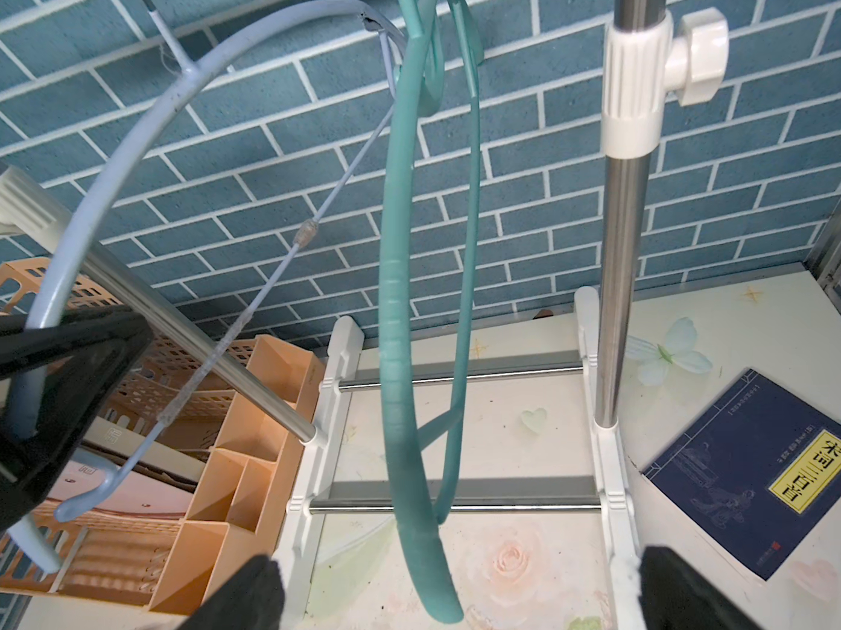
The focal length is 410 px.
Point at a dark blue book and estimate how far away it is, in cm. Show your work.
Location: (764, 461)
Endpoints: (702, 528), (810, 406)
Apparent size = sqrt((810 - 702)^2 + (528 - 406)^2) = 163 px
Physical size ≈ 18.4 cm
Depth = focal length * physical size / apparent size = 410 * 18.4 / 163 = 46.3 cm
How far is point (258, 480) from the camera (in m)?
0.519
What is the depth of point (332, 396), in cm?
57.7
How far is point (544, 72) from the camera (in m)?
0.387
